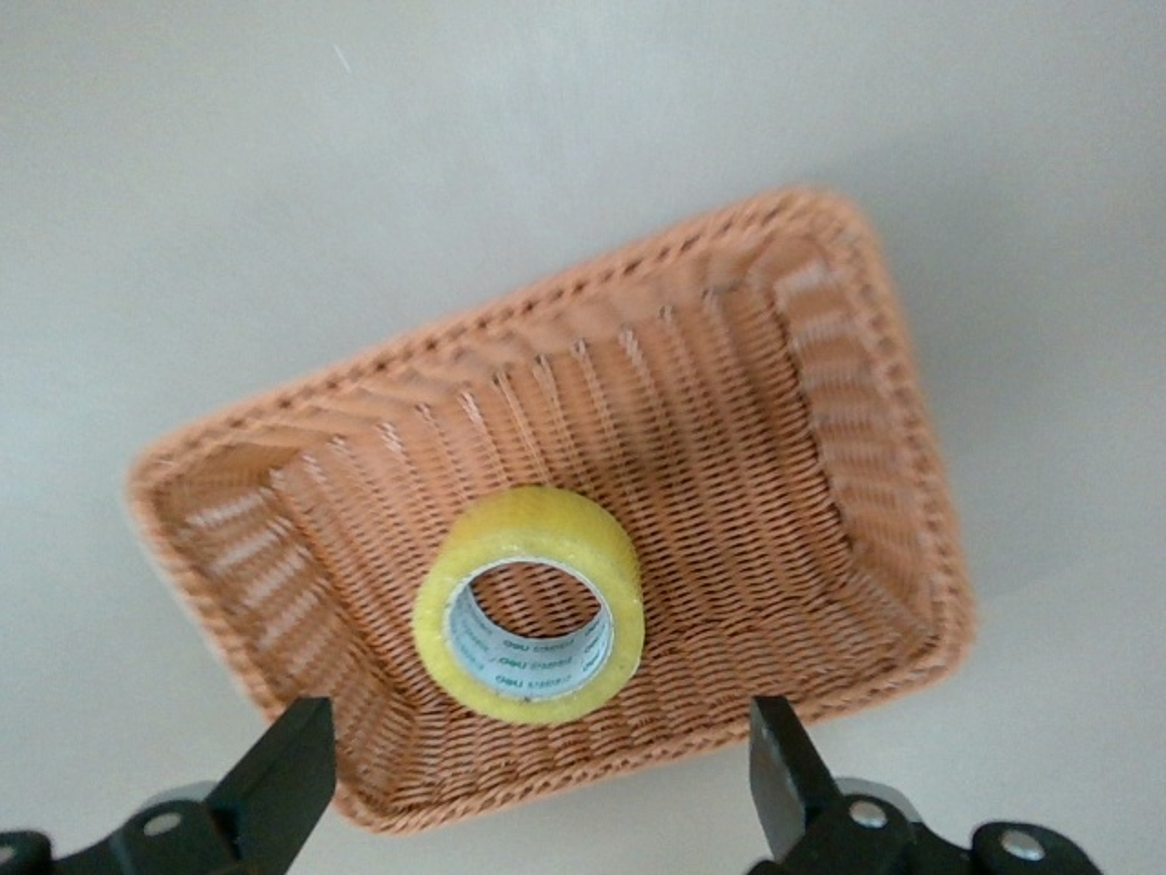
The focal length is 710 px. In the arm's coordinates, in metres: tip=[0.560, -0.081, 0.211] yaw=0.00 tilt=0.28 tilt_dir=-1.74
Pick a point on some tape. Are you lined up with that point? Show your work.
Tape: pixel (532, 604)
Spot straight below the gripper: (586, 427)
Offset right in the picture ≈ -0.032 m
Offset up in the picture ≈ -0.105 m
Picture right, in the arm's axes = (cos(yaw), sin(yaw)) = (cos(0.00), sin(0.00)) = (1.000, 0.000)
Picture up, in the arm's axes = (-sin(yaw), cos(yaw)) = (0.000, 1.000)
Move = offset right × picture right + offset up × picture up = -0.032 × (1.000, 0.000) + (-0.105) × (0.000, 1.000) = (-0.032, -0.105) m
Target = tip + move = (0.560, -0.081) + (-0.032, -0.105) = (0.528, -0.186) m
Distance to move = √((-0.032)² + (-0.105)²) = 0.110 m
Lined up (within 0.02 m)? 0.110 ≥ 0.02, so no
